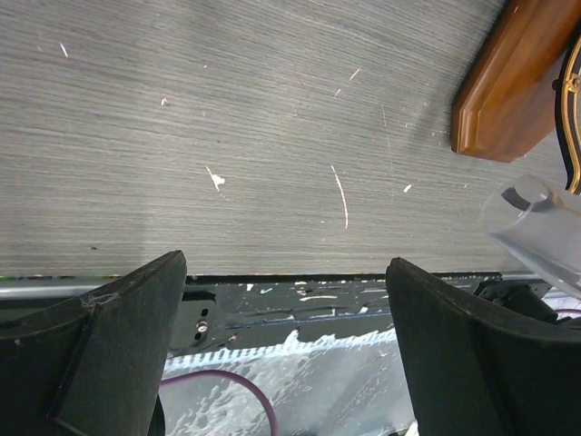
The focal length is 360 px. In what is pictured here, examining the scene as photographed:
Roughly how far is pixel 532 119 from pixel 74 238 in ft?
1.338

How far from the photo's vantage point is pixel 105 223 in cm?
25.9

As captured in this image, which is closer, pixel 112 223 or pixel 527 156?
pixel 112 223

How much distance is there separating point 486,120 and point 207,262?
0.277m

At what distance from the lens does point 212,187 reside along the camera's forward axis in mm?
273

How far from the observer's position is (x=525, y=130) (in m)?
0.338

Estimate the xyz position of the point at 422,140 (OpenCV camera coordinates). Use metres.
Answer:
(0.120, -0.072, 0.321)

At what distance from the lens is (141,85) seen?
213 mm

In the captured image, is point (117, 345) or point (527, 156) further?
point (527, 156)

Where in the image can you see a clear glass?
[542,225]

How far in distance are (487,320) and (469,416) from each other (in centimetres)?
2.3

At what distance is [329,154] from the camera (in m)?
0.293

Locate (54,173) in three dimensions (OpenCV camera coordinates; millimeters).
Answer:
(-151, -29, 226)

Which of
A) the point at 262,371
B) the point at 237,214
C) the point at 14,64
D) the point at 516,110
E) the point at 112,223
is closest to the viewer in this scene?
the point at 14,64

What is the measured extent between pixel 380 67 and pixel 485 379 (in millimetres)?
239

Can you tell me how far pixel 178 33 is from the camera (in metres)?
0.204

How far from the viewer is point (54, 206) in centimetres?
23.8

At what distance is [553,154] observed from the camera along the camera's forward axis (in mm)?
406
